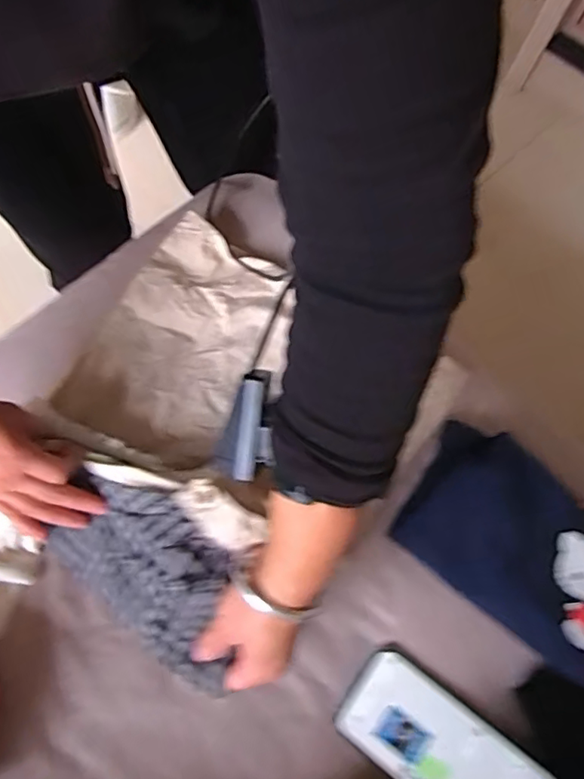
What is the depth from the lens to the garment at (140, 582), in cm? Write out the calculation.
Opposite edges: (54, 529), (222, 694)
True span parallel to the image plane ≈ 18.5 cm
Span in pixels = √((222 - 54)² + (694 - 529)²) = 235 px
Focal length ≈ 570 px
Distance from the camera = focal length · true span / span in pixels = 570 · 18.5 / 235 = 44.9 cm
